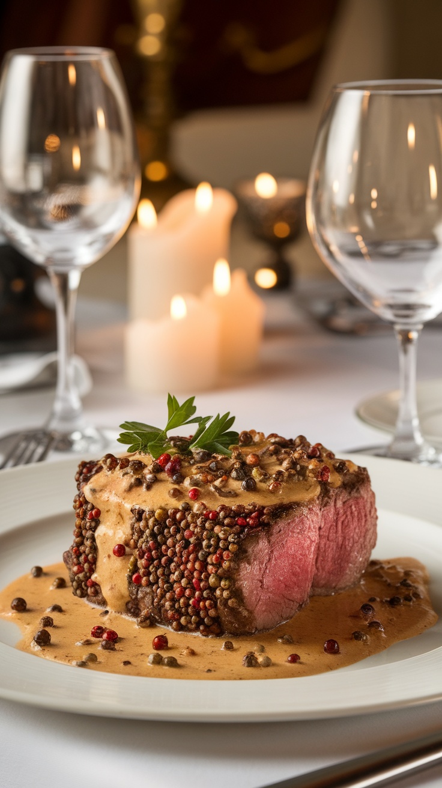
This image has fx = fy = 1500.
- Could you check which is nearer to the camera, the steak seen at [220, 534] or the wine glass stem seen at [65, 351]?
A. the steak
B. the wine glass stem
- A
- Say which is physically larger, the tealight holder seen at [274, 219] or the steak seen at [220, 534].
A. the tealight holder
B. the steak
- B
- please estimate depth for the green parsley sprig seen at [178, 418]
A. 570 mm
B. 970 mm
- A
